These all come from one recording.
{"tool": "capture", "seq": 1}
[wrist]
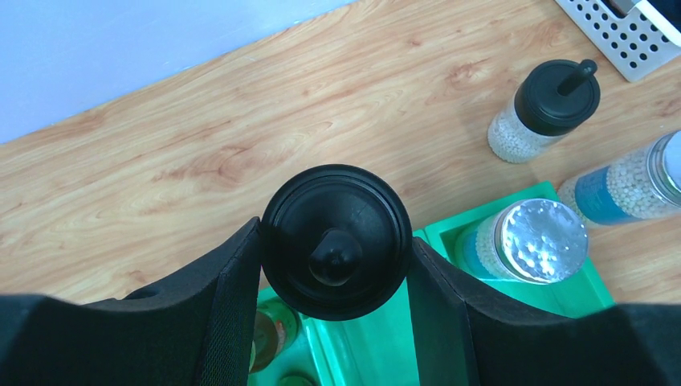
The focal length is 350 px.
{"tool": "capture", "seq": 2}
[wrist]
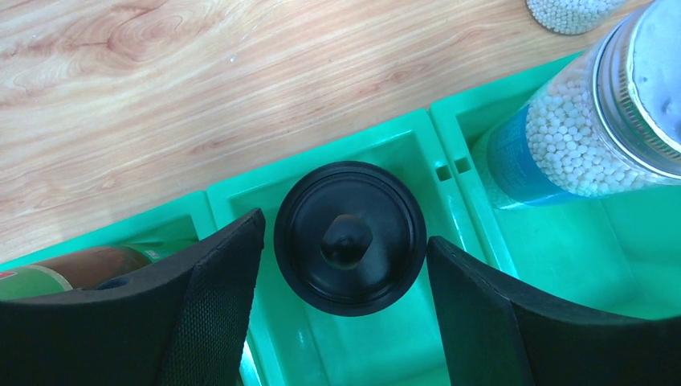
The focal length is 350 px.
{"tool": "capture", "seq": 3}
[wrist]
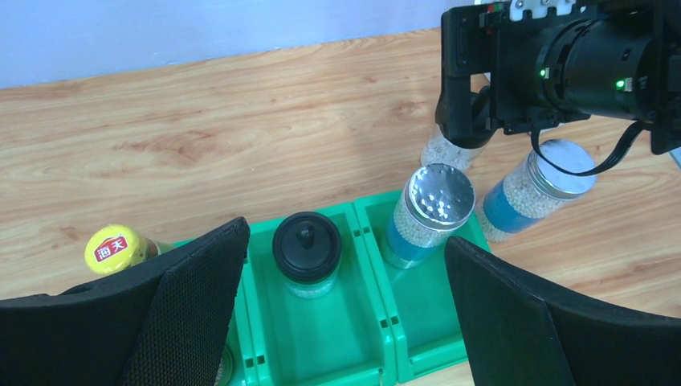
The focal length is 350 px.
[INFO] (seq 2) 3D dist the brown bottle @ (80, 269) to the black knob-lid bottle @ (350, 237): 11 cm
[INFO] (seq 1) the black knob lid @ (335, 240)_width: 6 cm
